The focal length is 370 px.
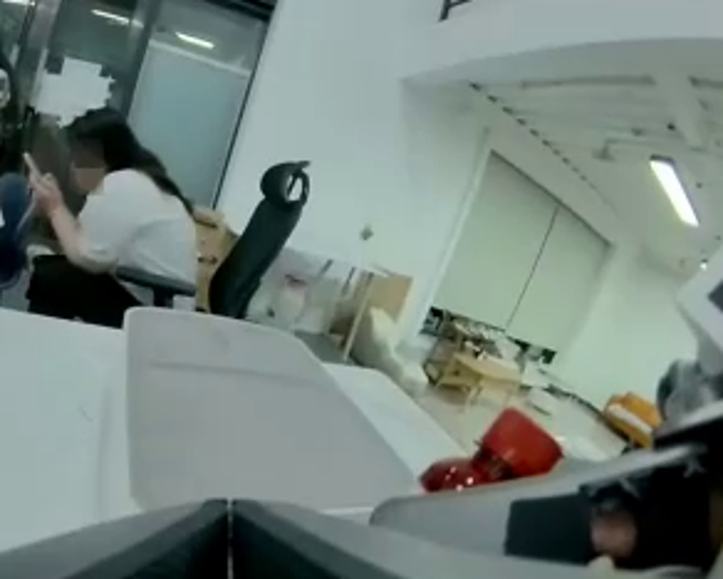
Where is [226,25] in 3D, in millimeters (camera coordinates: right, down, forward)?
(-926, -2159, 2576)

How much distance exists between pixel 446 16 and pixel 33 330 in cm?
379.9

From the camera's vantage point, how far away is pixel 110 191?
0.86 m

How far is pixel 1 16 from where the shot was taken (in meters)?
1.58

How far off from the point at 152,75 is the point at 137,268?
7.786ft

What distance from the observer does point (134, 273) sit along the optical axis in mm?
894

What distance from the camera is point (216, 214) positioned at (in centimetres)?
252.6

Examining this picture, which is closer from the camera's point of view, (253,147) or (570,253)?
(253,147)

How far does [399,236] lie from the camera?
363.9cm

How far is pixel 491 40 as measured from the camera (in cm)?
243.7

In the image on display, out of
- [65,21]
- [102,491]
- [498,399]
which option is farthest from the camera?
[498,399]

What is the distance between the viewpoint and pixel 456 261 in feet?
13.92

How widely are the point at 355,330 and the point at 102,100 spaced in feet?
8.68

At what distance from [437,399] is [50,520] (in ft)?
12.33

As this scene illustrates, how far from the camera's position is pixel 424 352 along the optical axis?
170.79 inches

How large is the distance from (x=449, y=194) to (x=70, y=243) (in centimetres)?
346.6

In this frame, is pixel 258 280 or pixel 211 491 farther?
pixel 258 280

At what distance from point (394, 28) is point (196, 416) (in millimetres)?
3638

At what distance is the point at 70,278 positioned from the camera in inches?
35.33

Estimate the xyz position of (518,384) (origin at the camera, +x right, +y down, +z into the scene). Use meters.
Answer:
(1.835, 1.047, 4.356)

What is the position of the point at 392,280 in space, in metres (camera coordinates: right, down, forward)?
(0.298, -0.083, 3.711)

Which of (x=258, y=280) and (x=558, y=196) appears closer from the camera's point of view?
(x=258, y=280)

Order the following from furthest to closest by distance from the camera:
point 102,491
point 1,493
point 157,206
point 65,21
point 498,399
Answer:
point 498,399, point 65,21, point 157,206, point 102,491, point 1,493
